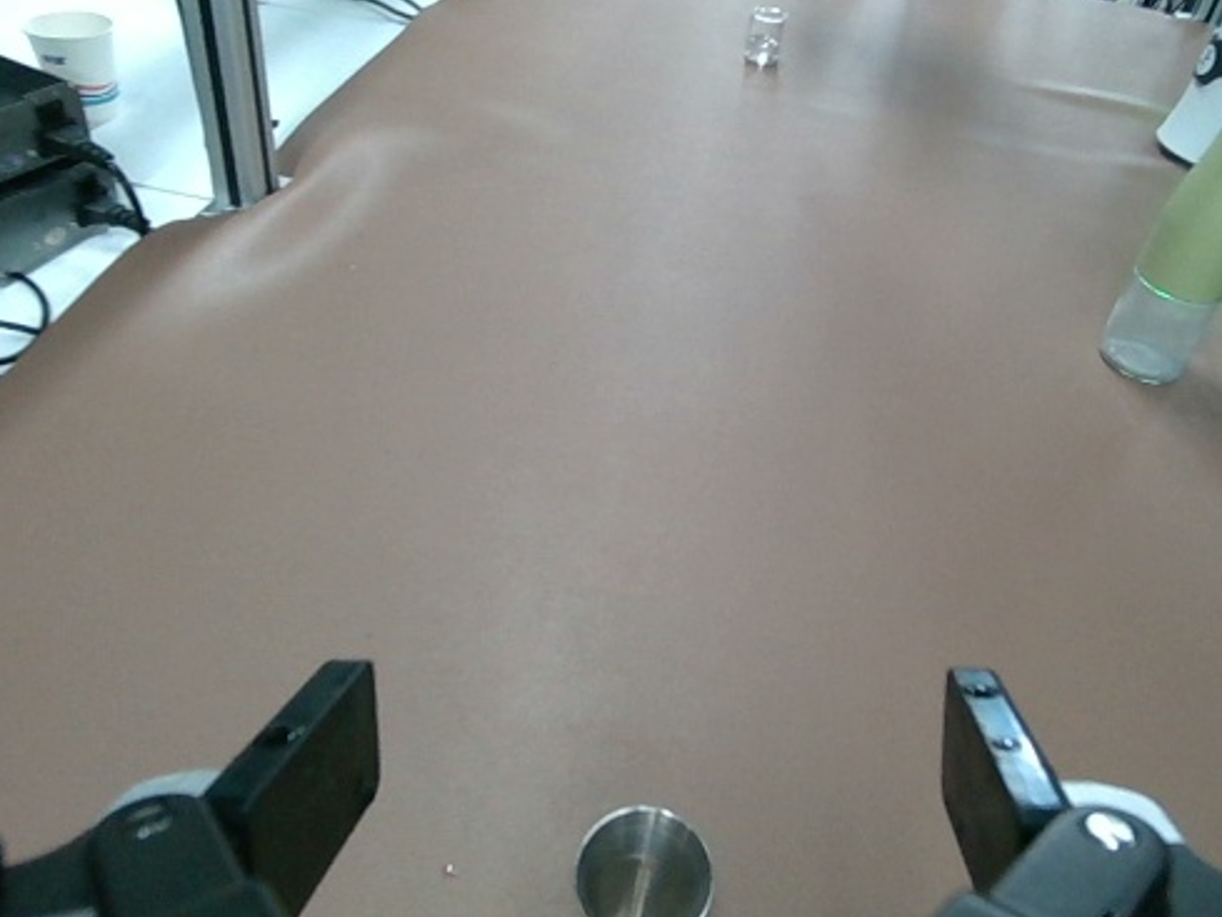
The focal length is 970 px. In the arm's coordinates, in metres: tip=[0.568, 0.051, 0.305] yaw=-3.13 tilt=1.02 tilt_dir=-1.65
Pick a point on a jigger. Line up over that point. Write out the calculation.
Jigger: at (640, 873)
Where the gripper would land: below the picture
Error right in the picture: about 0.009 m
Error up in the picture: about 0.068 m
Picture right, in the arm's axes = (cos(yaw), sin(yaw)) = (cos(-3.13), sin(-3.13)) = (-1.000, -0.012)
Picture up, in the arm's axes = (-sin(yaw), cos(yaw)) = (0.012, -1.000)
Move = error right * picture right + error up * picture up = 0.009 * (-1.000, -0.012) + 0.068 * (0.012, -1.000) = (-0.008, -0.068) m
Target = tip + move = (0.568, 0.051) + (-0.008, -0.068) = (0.560, -0.017) m
Length of the move = sqrt((-0.008)^2 + (-0.068)^2) = 0.068 m
Lined up to begin with (within 0.02 m)? 0.068 >= 0.02, so no
